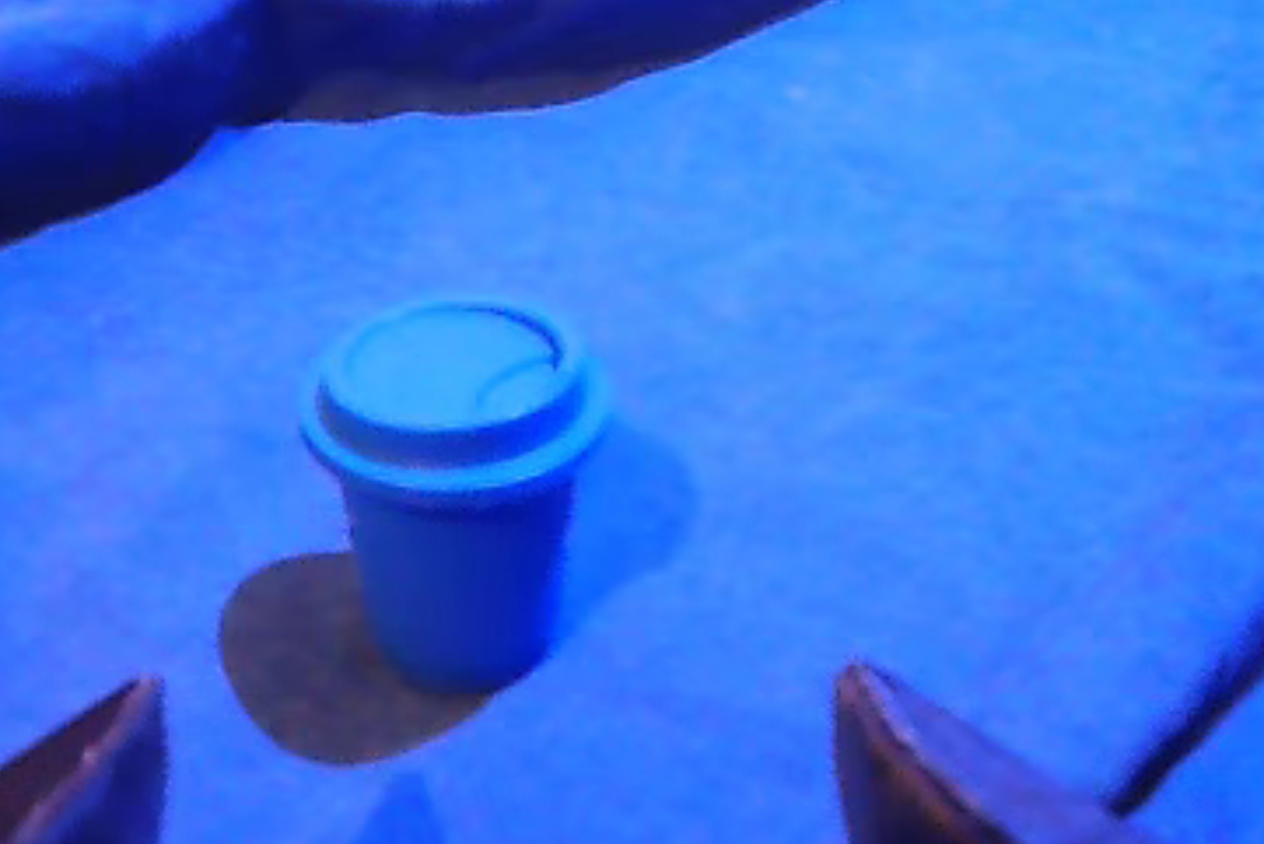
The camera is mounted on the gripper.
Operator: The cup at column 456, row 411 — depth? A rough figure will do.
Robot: 17 cm, roughly.
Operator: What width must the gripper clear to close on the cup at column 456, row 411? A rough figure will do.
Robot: 3 cm or so.
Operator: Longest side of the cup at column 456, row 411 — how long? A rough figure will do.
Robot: It comes to about 5 cm.
